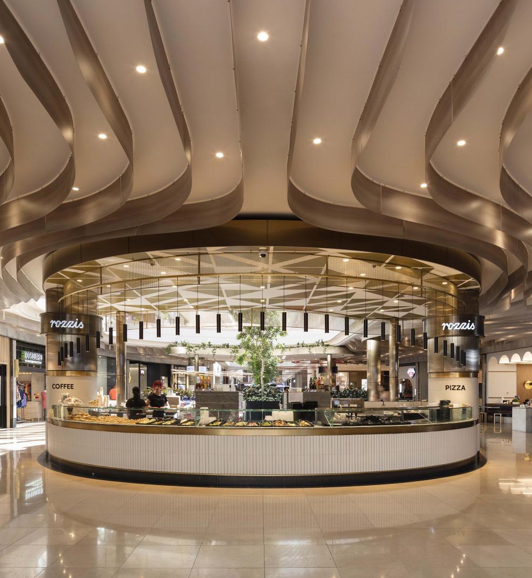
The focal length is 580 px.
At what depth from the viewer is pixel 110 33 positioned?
171 inches

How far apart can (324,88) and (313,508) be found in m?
4.70

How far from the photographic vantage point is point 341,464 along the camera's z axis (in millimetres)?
8434

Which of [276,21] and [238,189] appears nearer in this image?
[276,21]

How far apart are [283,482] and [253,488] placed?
44 cm

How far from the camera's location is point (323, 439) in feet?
27.7

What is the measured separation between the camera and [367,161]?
23.4 feet

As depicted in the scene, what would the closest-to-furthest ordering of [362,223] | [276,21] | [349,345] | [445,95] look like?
[276,21] → [445,95] → [362,223] → [349,345]

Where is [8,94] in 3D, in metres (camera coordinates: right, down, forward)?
(-2.37, -1.79, 5.36)

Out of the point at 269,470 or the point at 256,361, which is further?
the point at 256,361

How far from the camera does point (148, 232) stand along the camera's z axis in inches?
353

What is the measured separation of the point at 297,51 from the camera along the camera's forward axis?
4646 millimetres

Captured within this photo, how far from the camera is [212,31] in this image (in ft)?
14.3

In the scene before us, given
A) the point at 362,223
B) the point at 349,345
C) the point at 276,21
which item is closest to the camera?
the point at 276,21

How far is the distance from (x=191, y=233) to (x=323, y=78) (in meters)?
5.00

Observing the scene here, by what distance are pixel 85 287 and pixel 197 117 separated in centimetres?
732

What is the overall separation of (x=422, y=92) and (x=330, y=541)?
427 centimetres

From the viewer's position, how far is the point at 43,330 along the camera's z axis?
13915mm

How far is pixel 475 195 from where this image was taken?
789 cm

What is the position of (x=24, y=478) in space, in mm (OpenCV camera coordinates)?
(-3843, 3022, 9229)

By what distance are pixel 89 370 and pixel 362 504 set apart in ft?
31.8

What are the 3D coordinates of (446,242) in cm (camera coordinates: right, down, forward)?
(294, -76, 952)

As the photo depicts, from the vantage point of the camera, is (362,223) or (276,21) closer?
(276,21)
